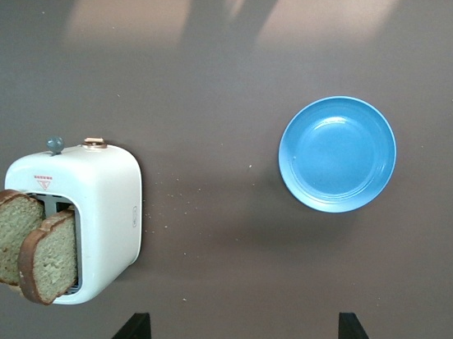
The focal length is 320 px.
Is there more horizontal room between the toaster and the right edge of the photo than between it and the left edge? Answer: yes
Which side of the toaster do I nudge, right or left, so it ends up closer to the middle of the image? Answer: left
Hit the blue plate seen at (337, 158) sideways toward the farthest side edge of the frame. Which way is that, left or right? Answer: left
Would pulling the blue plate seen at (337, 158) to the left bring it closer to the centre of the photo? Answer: yes
